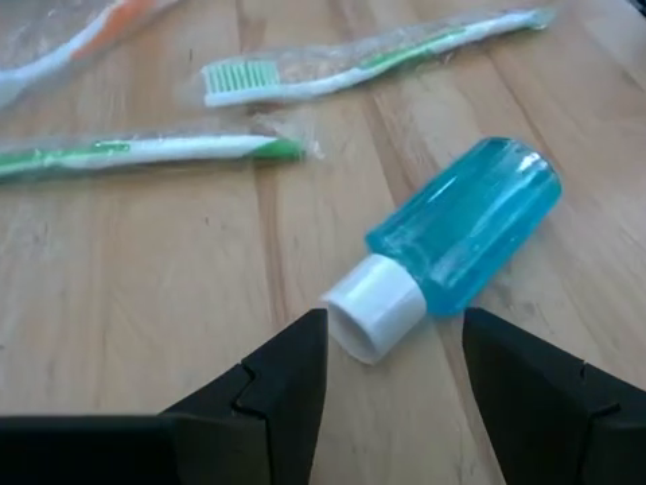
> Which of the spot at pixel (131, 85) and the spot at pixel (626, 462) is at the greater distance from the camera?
the spot at pixel (131, 85)
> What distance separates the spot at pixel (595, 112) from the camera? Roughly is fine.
about 7 inches
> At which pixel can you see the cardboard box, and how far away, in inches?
not in the image
